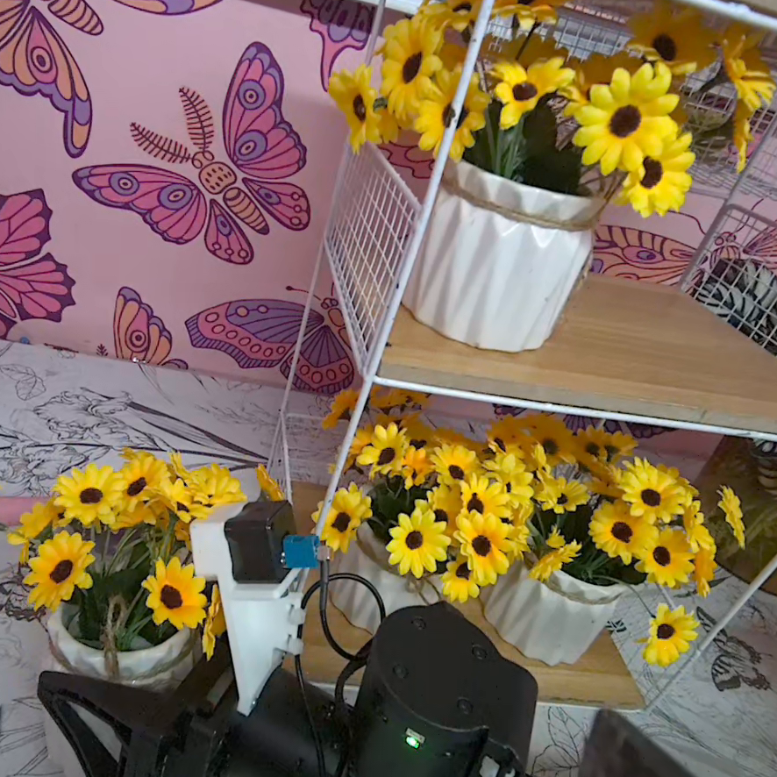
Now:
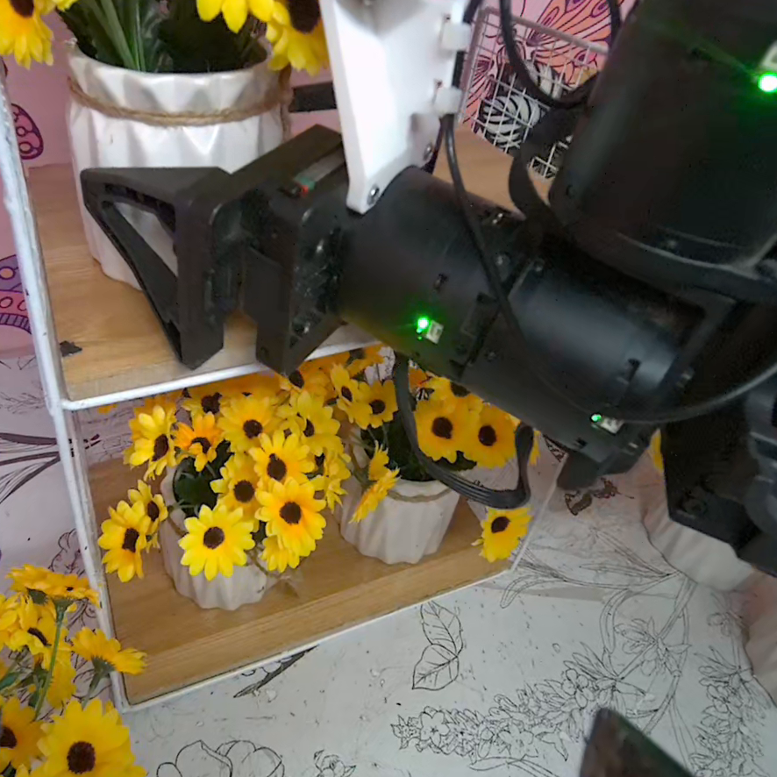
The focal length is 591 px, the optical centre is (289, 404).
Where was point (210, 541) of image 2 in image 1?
[410, 541]
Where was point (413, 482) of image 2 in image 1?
[574, 579]
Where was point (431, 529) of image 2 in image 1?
[576, 636]
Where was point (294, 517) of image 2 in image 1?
[483, 550]
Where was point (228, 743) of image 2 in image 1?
hidden
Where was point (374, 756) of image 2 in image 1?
out of view
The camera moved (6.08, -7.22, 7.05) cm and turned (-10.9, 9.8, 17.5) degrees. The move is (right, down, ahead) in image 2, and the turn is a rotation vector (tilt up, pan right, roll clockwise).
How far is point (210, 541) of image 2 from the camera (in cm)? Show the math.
Match in image 1: (410, 541)
Lens distortion: small, but non-square pixels can throw off triangulation
Depth by eye ~ 29.7 cm
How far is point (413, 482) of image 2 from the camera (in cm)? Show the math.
Match in image 1: (574, 579)
Lens distortion: small, but non-square pixels can throw off triangulation
Depth by eye ~ 39.5 cm
